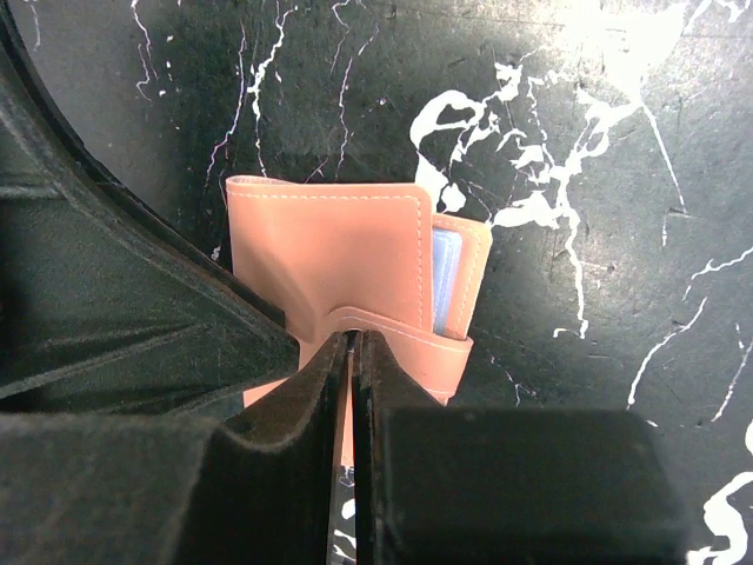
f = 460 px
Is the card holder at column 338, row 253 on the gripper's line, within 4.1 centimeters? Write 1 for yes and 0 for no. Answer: 1
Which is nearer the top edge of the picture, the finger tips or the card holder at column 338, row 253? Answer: the card holder at column 338, row 253
